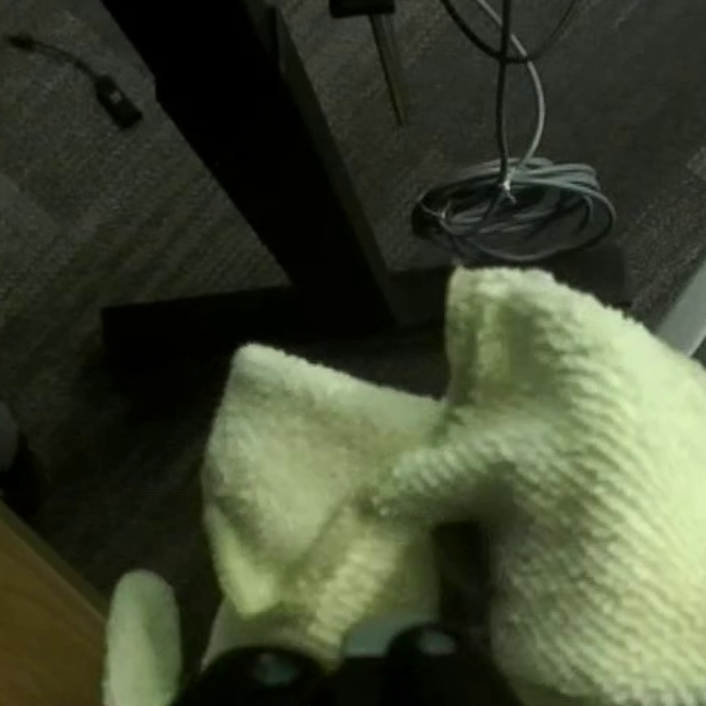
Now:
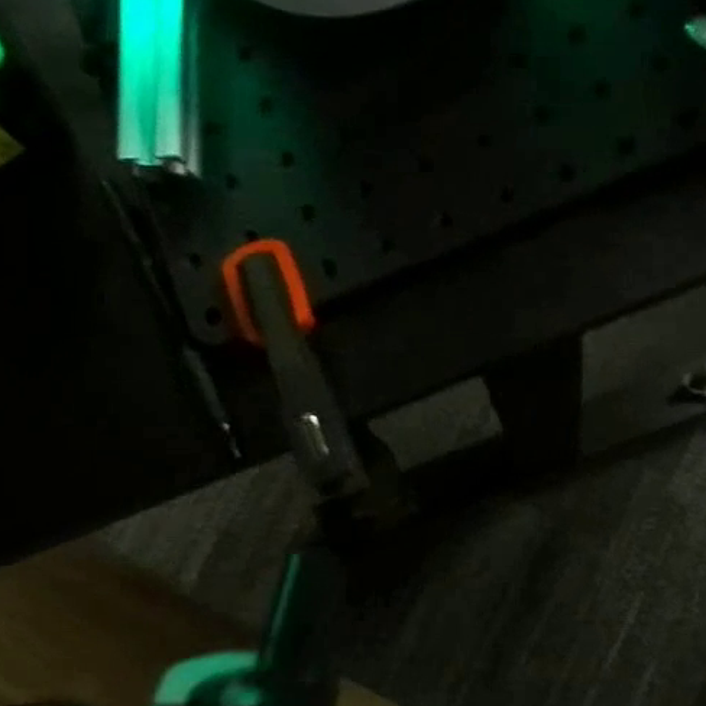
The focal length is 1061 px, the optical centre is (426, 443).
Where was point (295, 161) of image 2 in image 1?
out of view
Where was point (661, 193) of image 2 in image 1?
out of view
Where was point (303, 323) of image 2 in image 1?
out of view
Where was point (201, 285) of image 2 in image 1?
out of view
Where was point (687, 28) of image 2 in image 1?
out of view
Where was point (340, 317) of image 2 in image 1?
out of view
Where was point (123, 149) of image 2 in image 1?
out of view
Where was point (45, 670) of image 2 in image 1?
out of view
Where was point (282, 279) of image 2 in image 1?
out of view
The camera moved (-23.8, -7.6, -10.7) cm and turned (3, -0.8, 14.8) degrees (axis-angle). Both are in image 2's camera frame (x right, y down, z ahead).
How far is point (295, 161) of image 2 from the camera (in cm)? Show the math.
In image 1: out of view, so can't triangulate
Estimated depth ~ 43.7 cm
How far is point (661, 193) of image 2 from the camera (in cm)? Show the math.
In image 1: out of view, so can't triangulate
Estimated depth ~ 42.2 cm
